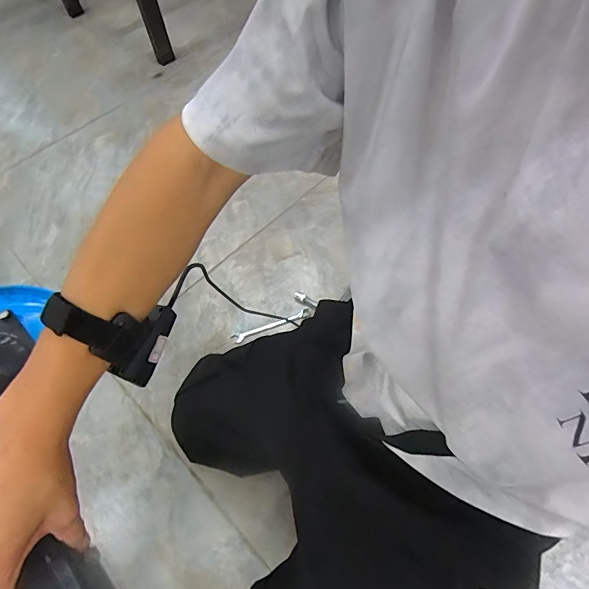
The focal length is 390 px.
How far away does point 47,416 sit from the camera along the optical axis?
0.879ft

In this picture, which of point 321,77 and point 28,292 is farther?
point 28,292

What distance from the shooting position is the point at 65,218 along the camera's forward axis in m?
1.12

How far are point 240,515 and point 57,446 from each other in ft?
1.67

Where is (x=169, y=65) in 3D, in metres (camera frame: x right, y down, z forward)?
(-0.476, -0.874, 1.489)

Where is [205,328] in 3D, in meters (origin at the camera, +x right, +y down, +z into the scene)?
(-0.197, 0.075, 0.865)

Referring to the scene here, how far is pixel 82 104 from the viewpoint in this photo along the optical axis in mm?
1360

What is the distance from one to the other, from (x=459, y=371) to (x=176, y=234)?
0.744 ft

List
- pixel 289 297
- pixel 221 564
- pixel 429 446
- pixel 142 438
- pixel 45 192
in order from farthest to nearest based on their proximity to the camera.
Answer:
pixel 45 192
pixel 289 297
pixel 142 438
pixel 221 564
pixel 429 446

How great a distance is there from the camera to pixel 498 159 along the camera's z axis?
20.0 centimetres

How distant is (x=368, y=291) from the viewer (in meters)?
0.33

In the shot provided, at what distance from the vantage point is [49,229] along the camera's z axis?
3.597ft

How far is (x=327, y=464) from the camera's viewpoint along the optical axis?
44.4 centimetres

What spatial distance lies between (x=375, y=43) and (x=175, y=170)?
14.3 cm

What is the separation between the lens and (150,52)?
1.53 m

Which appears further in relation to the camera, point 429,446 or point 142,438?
point 142,438

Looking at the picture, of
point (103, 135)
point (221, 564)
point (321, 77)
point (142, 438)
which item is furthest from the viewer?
point (103, 135)

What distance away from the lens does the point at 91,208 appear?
3.732 ft

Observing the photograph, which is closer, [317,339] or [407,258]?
[407,258]

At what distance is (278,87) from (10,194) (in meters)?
1.24

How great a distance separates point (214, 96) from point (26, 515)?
304 millimetres

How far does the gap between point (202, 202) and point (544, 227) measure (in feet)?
0.70

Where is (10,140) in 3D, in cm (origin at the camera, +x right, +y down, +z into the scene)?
(-96.2, -52.1, 132.0)
